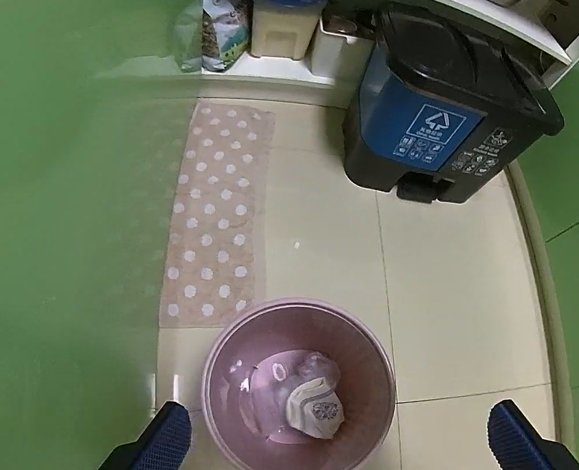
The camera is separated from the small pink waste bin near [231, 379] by 44.2 cm.
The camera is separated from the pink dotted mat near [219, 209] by 77.0 cm.
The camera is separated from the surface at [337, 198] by 82.8 cm.
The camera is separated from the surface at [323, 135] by 91.5 cm.
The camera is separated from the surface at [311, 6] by 73.4 cm.
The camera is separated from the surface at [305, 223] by 78.6 cm.
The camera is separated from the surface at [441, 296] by 75.3 cm.
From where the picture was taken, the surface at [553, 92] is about 75.1 cm away.
